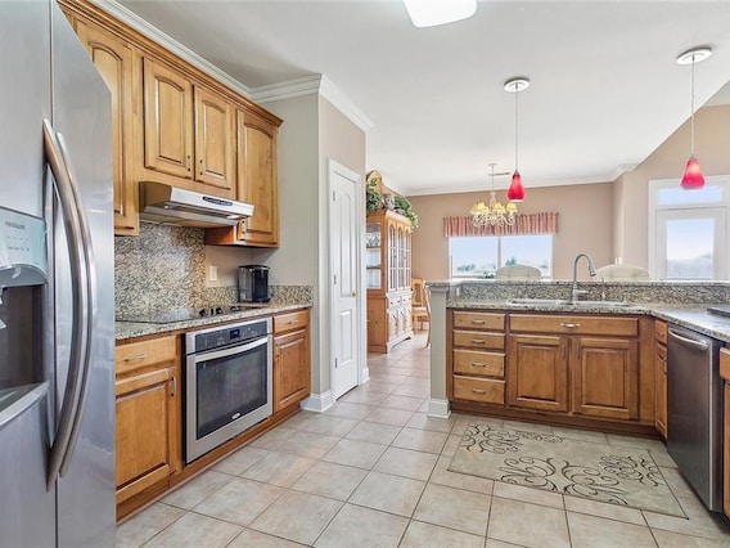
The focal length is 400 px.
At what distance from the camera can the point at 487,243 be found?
7.86 meters

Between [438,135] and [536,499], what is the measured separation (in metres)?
4.01

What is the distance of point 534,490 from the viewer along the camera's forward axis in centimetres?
211

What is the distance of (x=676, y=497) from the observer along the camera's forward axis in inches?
80.3

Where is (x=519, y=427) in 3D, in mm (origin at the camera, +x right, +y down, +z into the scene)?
(1145, 1136, 2968)

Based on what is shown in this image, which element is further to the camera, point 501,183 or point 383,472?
point 501,183

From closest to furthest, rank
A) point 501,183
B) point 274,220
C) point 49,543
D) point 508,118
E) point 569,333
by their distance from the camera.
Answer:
point 49,543 < point 569,333 < point 274,220 < point 508,118 < point 501,183

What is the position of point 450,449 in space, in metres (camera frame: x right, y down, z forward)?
(0.55, 1.14, 2.61)

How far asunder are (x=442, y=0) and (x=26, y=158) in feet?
6.81

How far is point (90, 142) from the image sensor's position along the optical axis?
1.12m

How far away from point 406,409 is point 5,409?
2.95 metres

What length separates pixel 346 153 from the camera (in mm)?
3868

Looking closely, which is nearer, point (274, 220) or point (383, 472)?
point (383, 472)

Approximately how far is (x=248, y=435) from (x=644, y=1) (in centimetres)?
369

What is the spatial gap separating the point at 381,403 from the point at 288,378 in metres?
0.90

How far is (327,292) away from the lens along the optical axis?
344 centimetres

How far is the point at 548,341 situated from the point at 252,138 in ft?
8.98

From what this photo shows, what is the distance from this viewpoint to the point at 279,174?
351cm

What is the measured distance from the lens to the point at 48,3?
93 cm

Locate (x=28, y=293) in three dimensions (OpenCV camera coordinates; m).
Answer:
(-0.70, 0.04, 0.85)

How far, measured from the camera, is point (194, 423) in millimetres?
2225

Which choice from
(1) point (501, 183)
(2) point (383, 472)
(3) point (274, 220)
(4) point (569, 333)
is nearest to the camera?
(2) point (383, 472)
